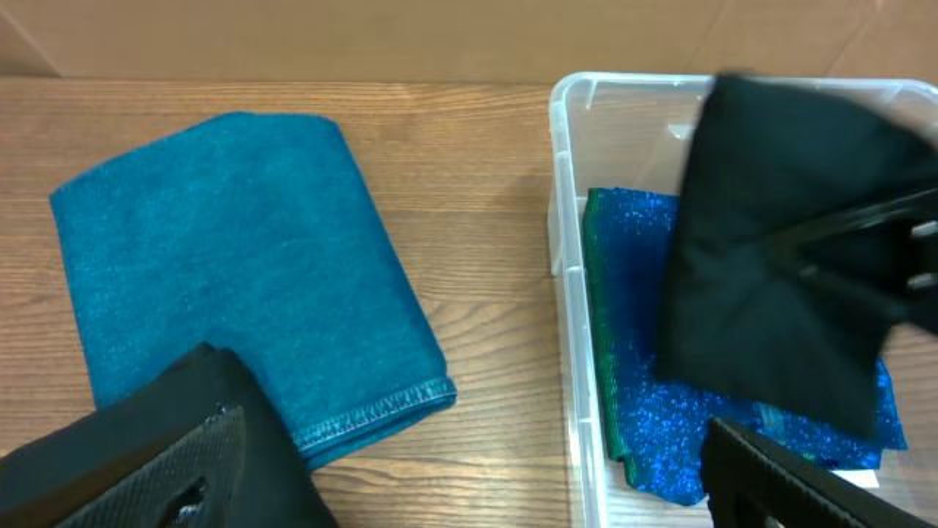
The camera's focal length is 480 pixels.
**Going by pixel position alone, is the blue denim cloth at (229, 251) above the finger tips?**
Yes.

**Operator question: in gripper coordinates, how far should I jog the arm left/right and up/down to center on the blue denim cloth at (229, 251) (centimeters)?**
To line the gripper up with the blue denim cloth at (229, 251) in its own frame, it should move 18.0 cm to the left and 7.4 cm down.

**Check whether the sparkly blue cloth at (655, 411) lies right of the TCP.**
Yes

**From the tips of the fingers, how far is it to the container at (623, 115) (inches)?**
12.3 in, roughly.

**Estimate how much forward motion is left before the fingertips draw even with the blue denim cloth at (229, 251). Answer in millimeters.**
I'd say 251 mm.

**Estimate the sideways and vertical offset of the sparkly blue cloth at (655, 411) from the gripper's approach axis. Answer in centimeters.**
It's 12.5 cm to the right and 15.7 cm down.

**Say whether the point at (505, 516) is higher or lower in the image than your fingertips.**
The point at (505, 516) is lower in the image.

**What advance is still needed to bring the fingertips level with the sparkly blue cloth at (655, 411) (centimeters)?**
I'd say 17.3 cm.

